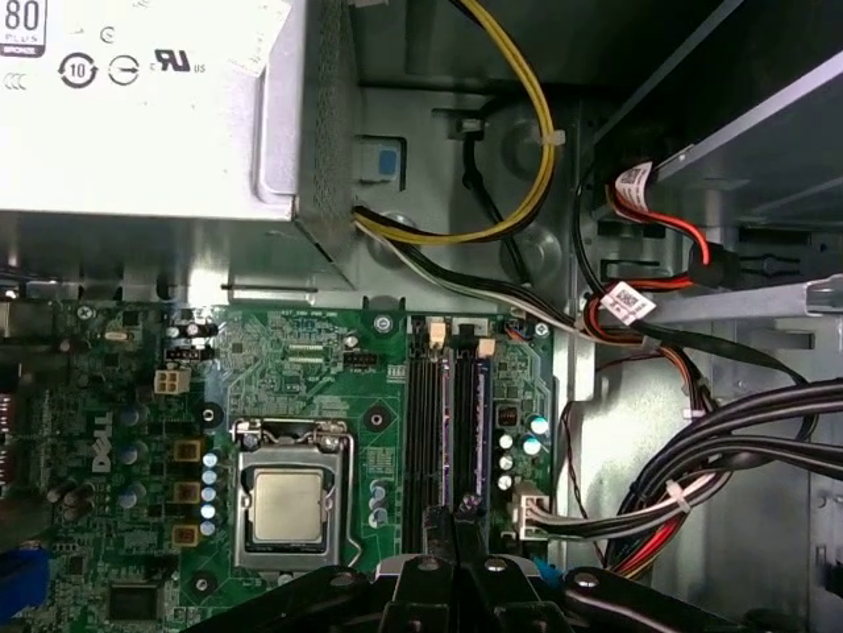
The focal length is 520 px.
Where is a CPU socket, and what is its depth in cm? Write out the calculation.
Position in the image: (291, 491)
Endpoints: (288, 570), (293, 445)
Apparent size = sqrt((293 - 288)**2 + (570 - 445)**2) = 125 px
Actual size ~ 5.5 cm
Depth = focal length * actual size / apparent size = 520 * 5.5 / 125 = 22.9 cm
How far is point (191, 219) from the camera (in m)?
0.10
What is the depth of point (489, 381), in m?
0.23
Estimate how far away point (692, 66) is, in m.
0.17
